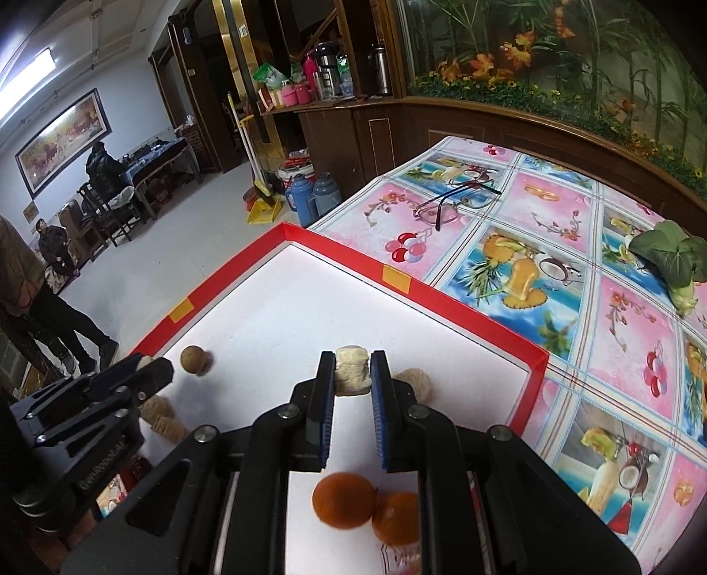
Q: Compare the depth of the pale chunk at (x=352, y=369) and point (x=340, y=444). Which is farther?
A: It would be point (x=340, y=444).
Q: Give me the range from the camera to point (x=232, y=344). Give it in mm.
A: Somewhere near 203 millimetres.
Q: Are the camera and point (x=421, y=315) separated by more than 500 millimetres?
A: no
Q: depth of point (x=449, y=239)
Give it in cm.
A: Close to 26.2 centimetres.
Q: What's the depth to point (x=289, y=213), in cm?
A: It's 184.9 centimetres away.
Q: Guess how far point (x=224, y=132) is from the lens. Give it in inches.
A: Approximately 109.6 inches.
